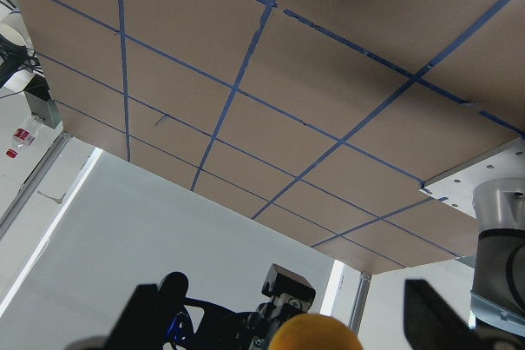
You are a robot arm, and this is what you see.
**which direction should the robot hand go, and how much, to face the cap at 315,334 straight on
A) right by 2.4 cm / up by 5.0 cm
B) left by 2.4 cm / down by 5.0 cm
C) left by 2.4 cm / up by 5.0 cm
D) right by 2.4 cm / down by 5.0 cm**
D

**Need depth of the cap at 315,334 from the camera.
A) 46.7 cm
B) 21.7 cm**
B

